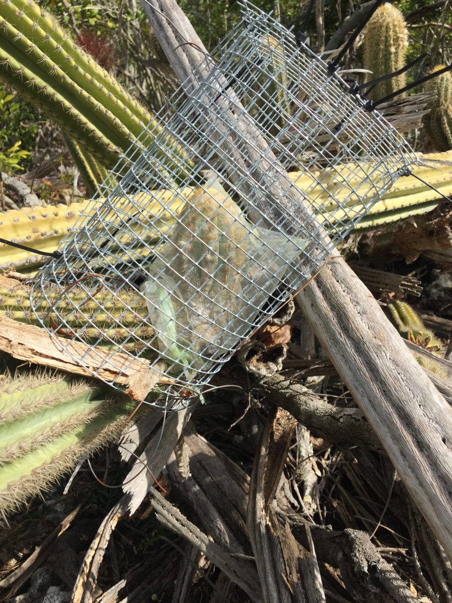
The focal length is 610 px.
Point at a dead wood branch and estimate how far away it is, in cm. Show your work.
Location: (212, 491)
Edge pixels: (184, 430), (247, 555)
Size in the image = √((247 − 184)² + (555 − 430)²) = 140 px
Physical size ≈ 17.0 cm
Distance = focal length × physical size / size in the image = 610 × 17.0 / 140 = 74.1 cm
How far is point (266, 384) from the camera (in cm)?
76.8
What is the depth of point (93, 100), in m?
0.769
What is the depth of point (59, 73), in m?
0.729
